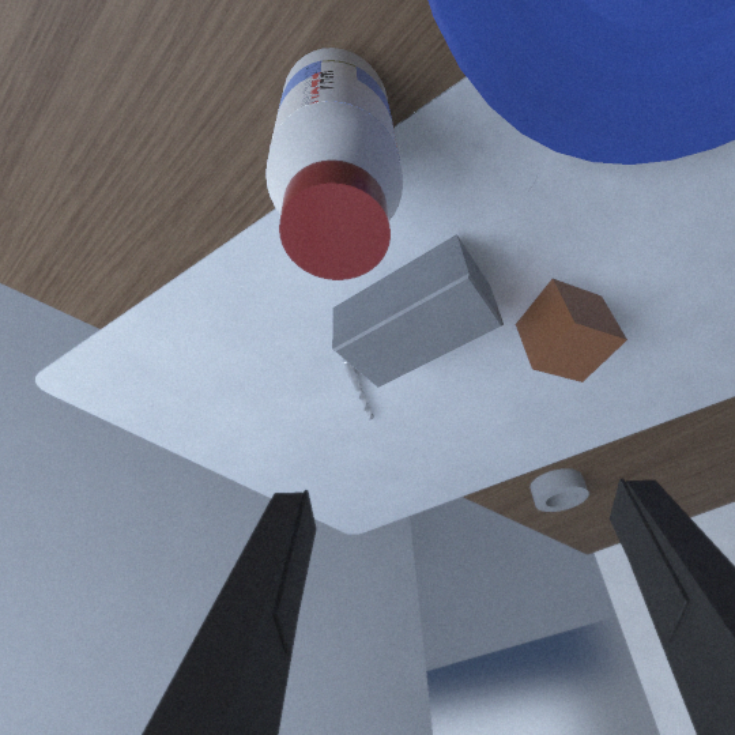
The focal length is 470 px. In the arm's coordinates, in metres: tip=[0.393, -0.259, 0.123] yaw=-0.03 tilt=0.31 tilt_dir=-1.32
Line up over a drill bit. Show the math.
Drill bit: at (358, 387)
Where the gripper would land: (405, 201)
Gap right in the image ≈ -0.038 m
Gap up in the image ≈ -0.127 m
Image right, in the arm's axes = (cos(yaw), sin(yaw)) = (cos(-0.03), sin(-0.03)) = (1.000, -0.030)
Image up, in the arm's axes = (-sin(yaw), cos(yaw)) = (0.030, 1.000)
Move = gap right × image right + gap up × image up = -0.038 × (1.000, -0.030) + (-0.127) × (0.030, 1.000) = (-0.042, -0.126) m
Goal = tip + move = (0.393, -0.259) + (-0.042, -0.126) = (0.351, -0.385) m
Distance to move = √((-0.042)² + (-0.126)²) = 0.133 m
Lined up to begin with (within 0.02 m)? 0.133 ≥ 0.02, so no
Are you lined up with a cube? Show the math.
Cube: at (569, 331)
Where the gripper would land: (405, 201)
Gap right in the image ≈ 0.081 m
Gap up in the image ≈ -0.060 m
Image right, in the arm's axes = (cos(yaw), sin(yaw)) = (cos(-0.03), sin(-0.03)) = (1.000, -0.030)
Image up, in the arm's axes = (-sin(yaw), cos(yaw)) = (0.030, 1.000)
Move = gap right × image right + gap up × image up = 0.081 × (1.000, -0.030) + (-0.060) × (0.030, 1.000) = (0.079, -0.062) m
Goal = tip + move = (0.393, -0.259) + (0.079, -0.062) = (0.472, -0.321) m
Distance to move = √(0.079² + (-0.062)²) = 0.100 m
Lined up (within 0.02 m)? 0.100 ≥ 0.02, so no
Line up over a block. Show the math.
Block: at (415, 315)
Where the gripper would land: (405, 201)
Gap right in the image ≈ 0.000 m
Gap up in the image ≈ -0.040 m
Image right, in the arm's axes = (cos(yaw), sin(yaw)) = (cos(-0.03), sin(-0.03)) = (1.000, -0.030)
Image up, in the arm's axes = (-sin(yaw), cos(yaw)) = (0.030, 1.000)
Move = gap right × image right + gap up × image up = 0.000 × (1.000, -0.030) + (-0.040) × (0.030, 1.000) = (-0.001, -0.040) m
Goal = tip + move = (0.393, -0.259) + (-0.001, -0.040) = (0.392, -0.299) m
Distance to move = √((-0.001)² + (-0.040)²) = 0.040 m
Lined up to begin with (within 0.02 m)? 0.040 ≥ 0.02, so no
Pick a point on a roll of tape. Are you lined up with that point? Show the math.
Roll of tape: at (557, 485)
Where the gripper would land: (405, 201)
Gap right in the image ≈ 0.128 m
Gap up in the image ≈ -0.289 m
Image right, in the arm's axes = (cos(yaw), sin(yaw)) = (cos(-0.03), sin(-0.03)) = (1.000, -0.030)
Image up, in the arm's axes = (-sin(yaw), cos(yaw)) = (0.030, 1.000)
Move = gap right × image right + gap up × image up = 0.128 × (1.000, -0.030) + (-0.289) × (0.030, 1.000) = (0.119, -0.293) m
Goal = tip + move = (0.393, -0.259) + (0.119, -0.293) = (0.512, -0.552) m
Distance to move = √(0.119² + (-0.293)²) = 0.316 m
Lined up (within 0.02 m)? 0.316 ≥ 0.02, so no
